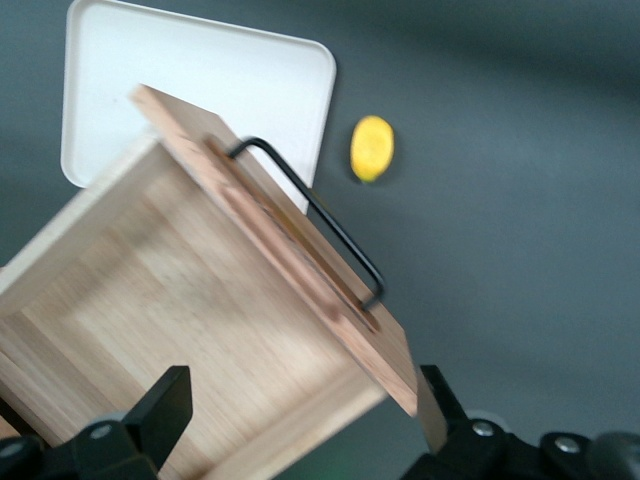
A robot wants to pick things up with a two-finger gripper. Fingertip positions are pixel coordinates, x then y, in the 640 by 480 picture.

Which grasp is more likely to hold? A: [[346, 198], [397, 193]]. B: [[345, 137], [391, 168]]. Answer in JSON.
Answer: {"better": "B", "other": "misses"}

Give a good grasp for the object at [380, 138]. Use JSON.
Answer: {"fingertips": [[345, 150], [398, 149]]}

